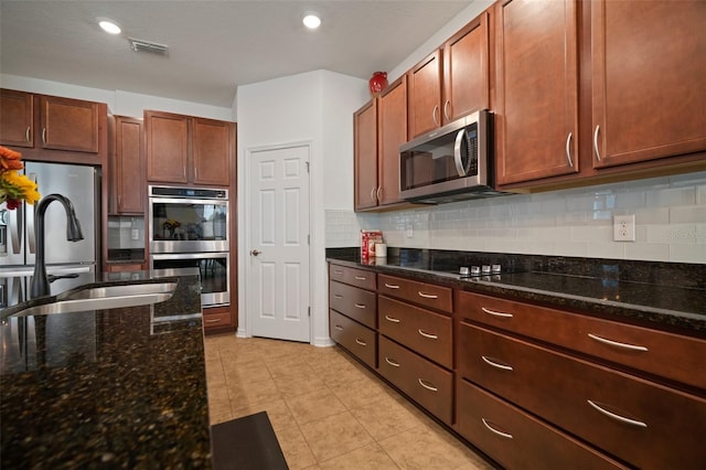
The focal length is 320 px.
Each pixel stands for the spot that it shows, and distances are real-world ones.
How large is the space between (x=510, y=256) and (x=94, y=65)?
4129 mm

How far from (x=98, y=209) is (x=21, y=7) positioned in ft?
5.37

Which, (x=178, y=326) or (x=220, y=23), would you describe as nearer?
(x=178, y=326)

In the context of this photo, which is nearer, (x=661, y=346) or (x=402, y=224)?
(x=661, y=346)

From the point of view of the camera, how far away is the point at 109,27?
8.49ft

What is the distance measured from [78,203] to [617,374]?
13.2 feet

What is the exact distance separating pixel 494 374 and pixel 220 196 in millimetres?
3192

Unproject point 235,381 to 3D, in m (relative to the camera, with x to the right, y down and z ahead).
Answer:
(-0.90, 1.11, 2.47)

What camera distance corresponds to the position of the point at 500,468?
4.89 ft

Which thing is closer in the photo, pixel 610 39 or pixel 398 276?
pixel 610 39

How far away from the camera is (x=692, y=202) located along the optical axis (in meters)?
1.34

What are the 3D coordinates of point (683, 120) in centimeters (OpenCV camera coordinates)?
(116, -40, 113)

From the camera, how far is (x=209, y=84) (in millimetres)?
3590

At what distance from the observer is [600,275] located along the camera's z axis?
5.32ft

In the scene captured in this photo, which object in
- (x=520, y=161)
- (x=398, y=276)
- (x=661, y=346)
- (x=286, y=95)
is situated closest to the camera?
(x=661, y=346)

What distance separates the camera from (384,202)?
2.89 metres

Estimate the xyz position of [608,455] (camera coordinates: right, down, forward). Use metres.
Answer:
(0.84, 0.73, 1.07)

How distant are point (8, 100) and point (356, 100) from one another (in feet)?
10.5

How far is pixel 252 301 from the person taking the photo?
3.51 metres

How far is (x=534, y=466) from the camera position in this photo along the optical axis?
1.28m

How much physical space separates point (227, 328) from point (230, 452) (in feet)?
9.72

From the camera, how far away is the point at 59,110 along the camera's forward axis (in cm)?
307

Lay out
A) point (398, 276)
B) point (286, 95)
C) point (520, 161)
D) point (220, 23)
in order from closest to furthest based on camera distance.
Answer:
point (520, 161) → point (398, 276) → point (220, 23) → point (286, 95)
